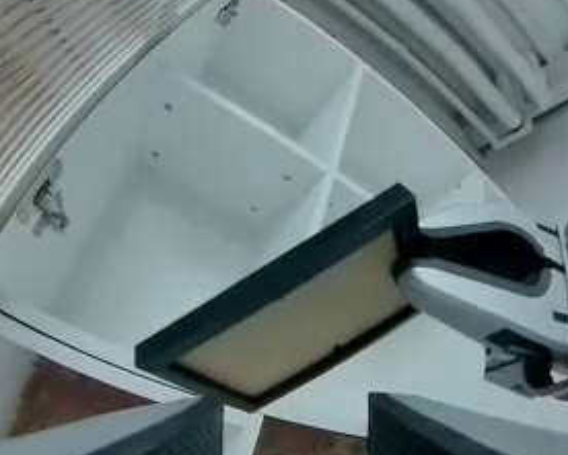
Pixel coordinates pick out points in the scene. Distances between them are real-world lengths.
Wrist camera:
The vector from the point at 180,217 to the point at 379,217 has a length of 0.490 m.
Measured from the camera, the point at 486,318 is 0.133 m away.
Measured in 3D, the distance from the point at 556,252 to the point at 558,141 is 1.500 m.
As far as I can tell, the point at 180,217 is 0.562 m from the camera.
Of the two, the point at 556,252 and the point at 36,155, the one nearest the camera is the point at 556,252.
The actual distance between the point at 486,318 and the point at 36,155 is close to 0.324 m.
